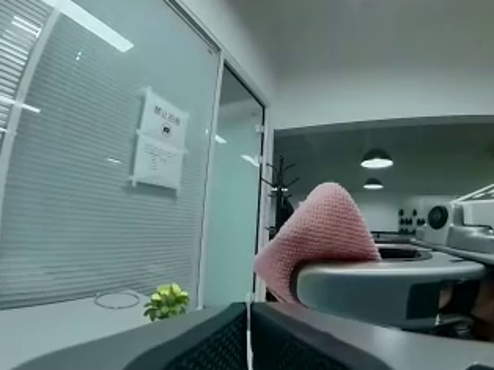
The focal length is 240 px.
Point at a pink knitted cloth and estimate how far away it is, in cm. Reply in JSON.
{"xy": [328, 229], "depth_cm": 12.2}
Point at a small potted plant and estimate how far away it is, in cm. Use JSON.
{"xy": [170, 301], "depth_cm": 59.9}
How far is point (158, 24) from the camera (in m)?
1.090
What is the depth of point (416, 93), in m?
1.924
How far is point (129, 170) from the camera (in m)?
1.003
